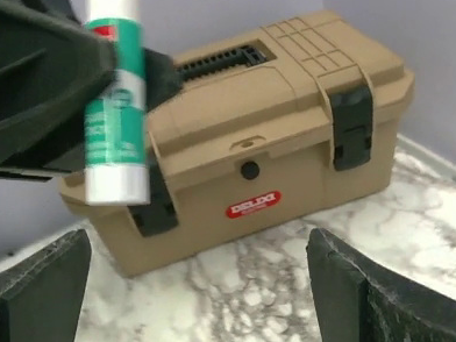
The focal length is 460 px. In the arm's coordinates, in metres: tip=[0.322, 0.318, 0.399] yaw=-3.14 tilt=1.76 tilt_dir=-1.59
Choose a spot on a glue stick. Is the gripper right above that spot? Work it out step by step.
Glue stick: at (113, 116)
Where the gripper would land: below the picture
Error right in the picture ≈ -0.021 m
Error up in the picture ≈ 0.022 m
Picture right, in the arm's axes = (cos(yaw), sin(yaw)) = (cos(-3.14), sin(-3.14)) = (-1.000, -0.002)
Picture up, in the arm's axes = (-sin(yaw), cos(yaw)) = (0.002, -1.000)
Move = error right * picture right + error up * picture up = -0.021 * (-1.000, -0.002) + 0.022 * (0.002, -1.000) = (0.021, -0.022) m
Target = tip + move = (0.322, 0.318) + (0.021, -0.022) = (0.343, 0.296) m
Length of the move = sqrt(0.021^2 + (-0.022)^2) = 0.030 m
Lined up (within 0.02 m)? 0.030 >= 0.02, so no
